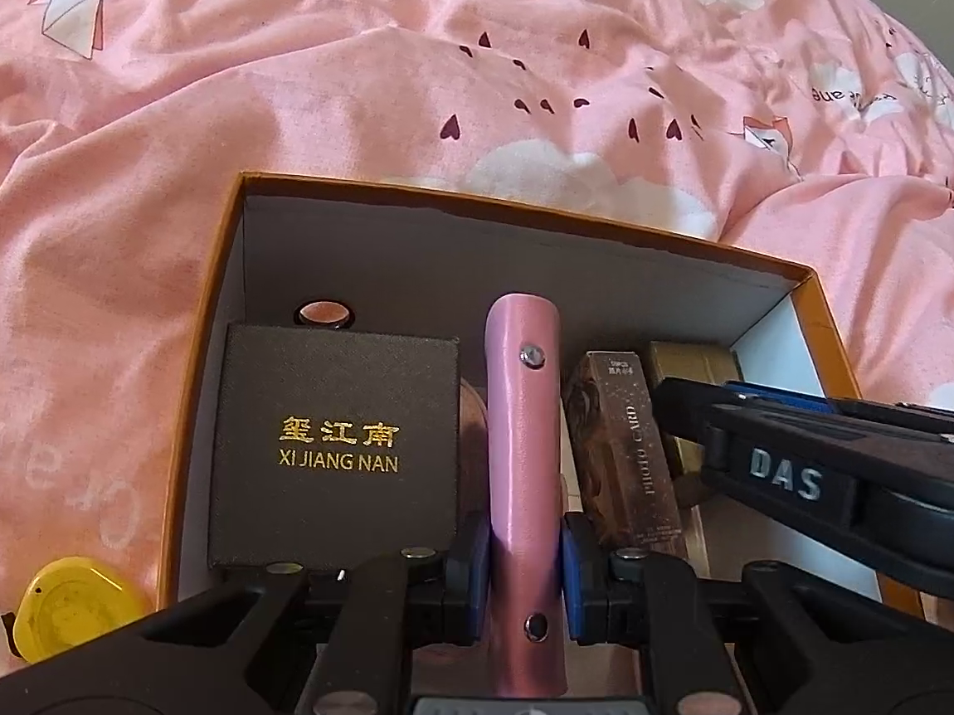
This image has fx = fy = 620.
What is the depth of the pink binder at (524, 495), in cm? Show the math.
Real size ≈ 1.6 cm
Endpoints: (489, 496), (561, 495)
Apparent size = sqrt((561 - 489)^2 + (496 - 495)^2) = 72 px
Distance = focal length * real size / apparent size = 620 * 1.6 / 72 = 13.8 cm
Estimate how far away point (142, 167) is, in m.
0.21
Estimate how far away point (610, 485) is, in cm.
22.7
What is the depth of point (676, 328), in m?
0.25
